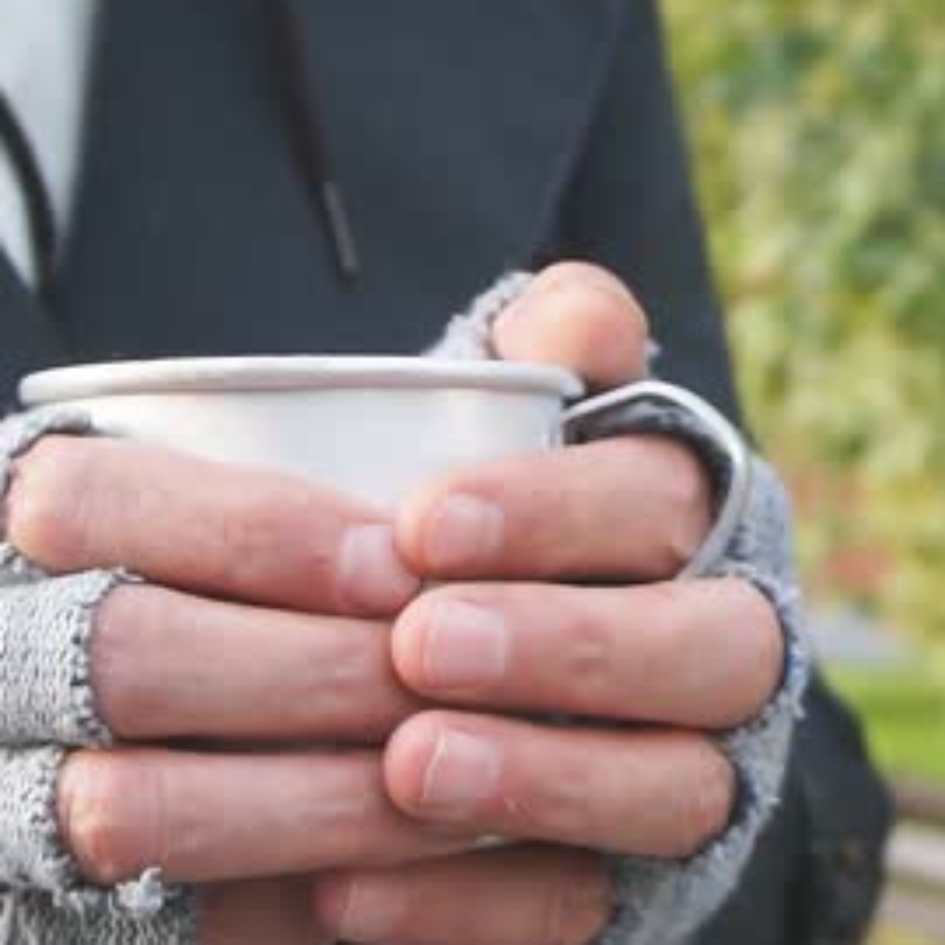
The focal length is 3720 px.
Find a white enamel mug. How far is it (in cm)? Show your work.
Location: (362, 418)
Edge pixels: (19, 390), (740, 446)
Size in pixels = sqrt((740 - 19)**2 + (446 - 390)**2) = 723 px
Physical size ~ 11.3 cm
Distance = focal length * physical size / size in pixels = 3720 * 11.3 / 723 = 58.1 cm
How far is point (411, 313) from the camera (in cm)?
75.4
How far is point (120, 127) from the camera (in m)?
0.732
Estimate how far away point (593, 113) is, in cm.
81.3
